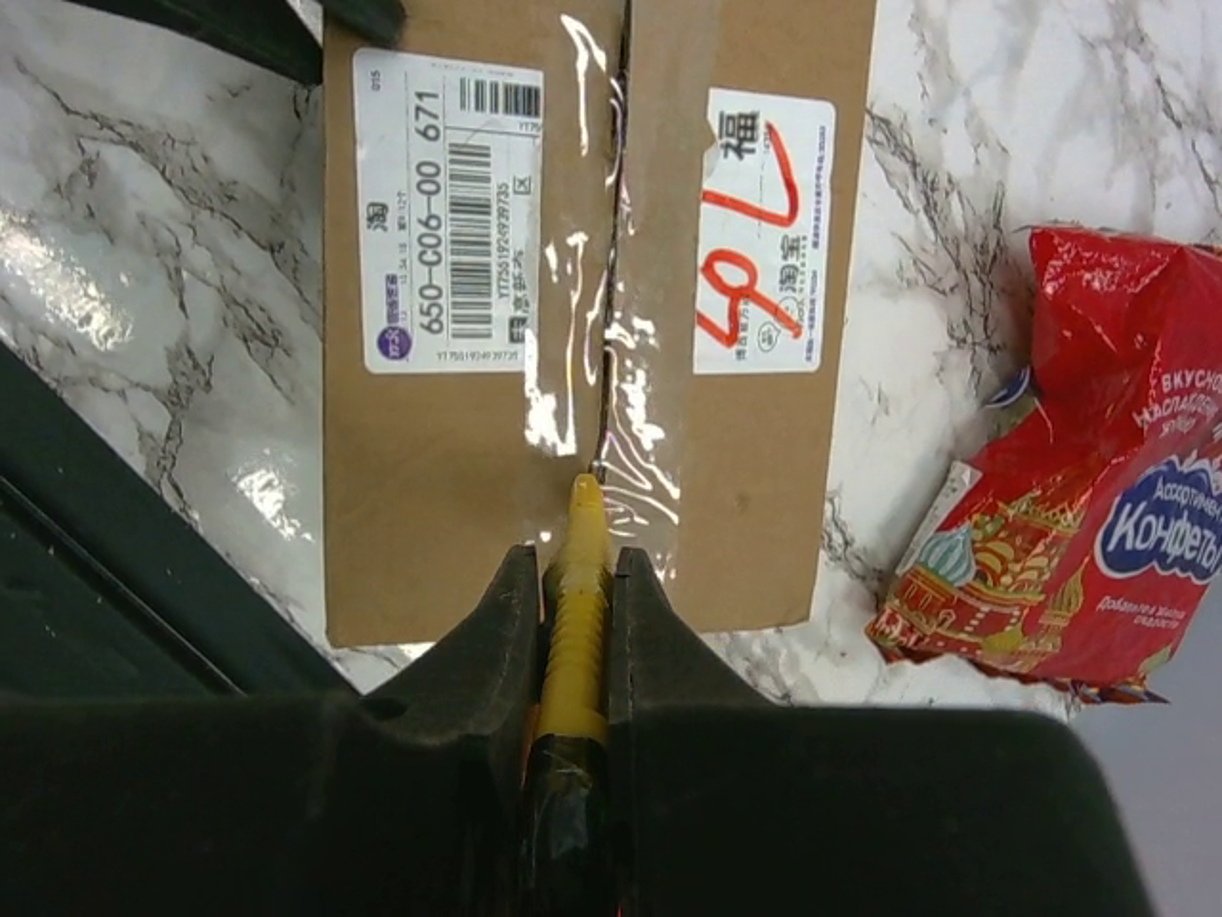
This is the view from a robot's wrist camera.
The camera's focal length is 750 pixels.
(1) Which direction, left or right as seen in the image, should the printed label near (1165, 524) be nudged to get it farther from the white label near (447, 128)?
Solution: Right.
(2) After a quarter turn counterclockwise, is the white label near (447, 128) below or above the printed label near (1165, 524)?
Solution: Below.
(3) Sweeping upward from the bottom border of the picture, would the white label near (447, 128) be reached after the printed label near (1165, 524)?
Solution: Yes.
